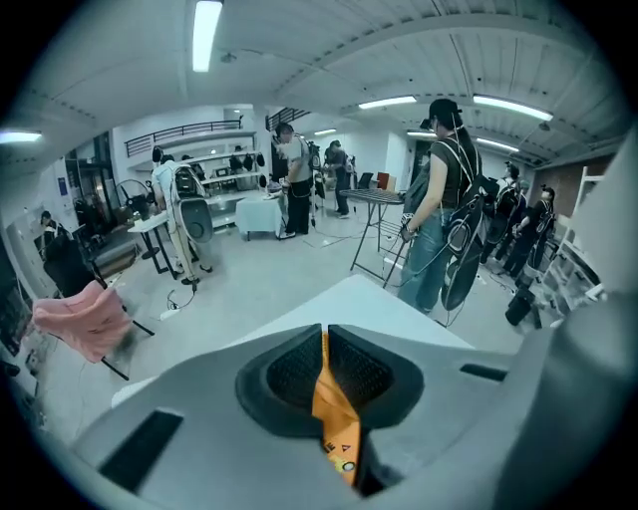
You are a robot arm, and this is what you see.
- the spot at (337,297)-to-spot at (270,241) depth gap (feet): 6.2
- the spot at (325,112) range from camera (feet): 10.5
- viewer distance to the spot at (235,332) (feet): 3.4
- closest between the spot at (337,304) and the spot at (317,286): spot at (337,304)
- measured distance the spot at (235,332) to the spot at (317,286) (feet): 2.9
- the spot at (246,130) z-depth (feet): 7.3
